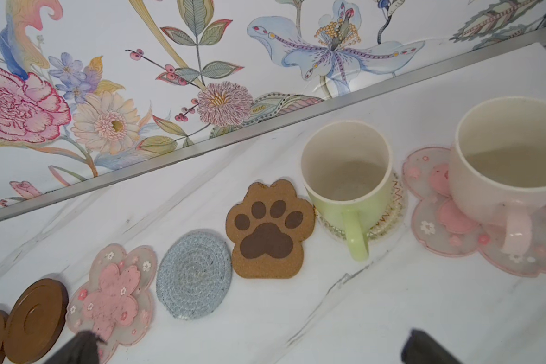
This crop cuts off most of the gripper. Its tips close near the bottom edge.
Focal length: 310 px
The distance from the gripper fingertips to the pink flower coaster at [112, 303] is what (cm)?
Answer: ~40.5 cm.
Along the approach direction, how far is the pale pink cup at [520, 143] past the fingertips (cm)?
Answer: ~19.3 cm.
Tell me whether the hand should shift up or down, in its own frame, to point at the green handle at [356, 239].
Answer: Down.
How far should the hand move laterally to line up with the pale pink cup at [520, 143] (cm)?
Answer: Right 24.6 cm.
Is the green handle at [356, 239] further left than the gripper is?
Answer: No.
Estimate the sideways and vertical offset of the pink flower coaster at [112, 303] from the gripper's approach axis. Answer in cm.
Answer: Left 18.4 cm and down 26.1 cm.
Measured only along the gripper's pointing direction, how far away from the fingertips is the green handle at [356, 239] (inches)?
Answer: ~5.6 in.
